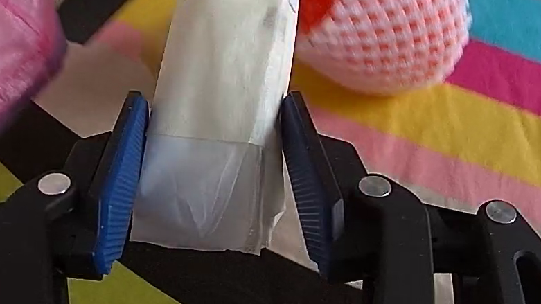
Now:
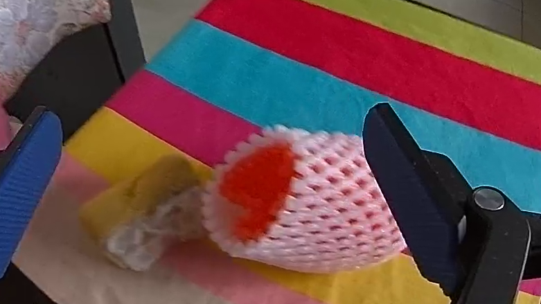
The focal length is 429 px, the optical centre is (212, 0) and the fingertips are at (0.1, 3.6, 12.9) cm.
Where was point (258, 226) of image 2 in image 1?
[320, 14]
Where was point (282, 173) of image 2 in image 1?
out of view
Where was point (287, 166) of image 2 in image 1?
out of view
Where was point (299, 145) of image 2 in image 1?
out of view
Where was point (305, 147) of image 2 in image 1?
out of view
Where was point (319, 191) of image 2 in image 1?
out of view
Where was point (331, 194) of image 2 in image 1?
out of view
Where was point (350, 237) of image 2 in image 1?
[408, 43]
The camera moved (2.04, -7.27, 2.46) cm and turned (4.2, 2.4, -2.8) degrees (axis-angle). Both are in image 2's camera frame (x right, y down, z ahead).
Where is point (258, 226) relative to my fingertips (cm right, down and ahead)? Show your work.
Match in image 1: (320, 14)
Lens distortion: too large to triangulate
Depth: about 15.8 cm
Right of the camera: about 1.9 cm
Down from the camera: about 9.3 cm
Offset = (right, down, depth) - fingertips = (1.9, 9.3, 15.8) - (0.1, 3.6, 12.9) = (1.8, 5.7, 2.9) cm
Between the fingers? no
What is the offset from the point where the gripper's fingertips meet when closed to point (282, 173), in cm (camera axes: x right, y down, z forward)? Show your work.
Match in image 1: out of view, so can't triangulate
Depth: about 16.3 cm
Right of the camera: about 2.8 cm
Down from the camera: about 7.1 cm
Offset = (right, down, depth) - fingertips = (2.8, 7.1, 16.3) - (0.1, 3.6, 12.9) = (2.7, 3.5, 3.4) cm
Between the fingers? no
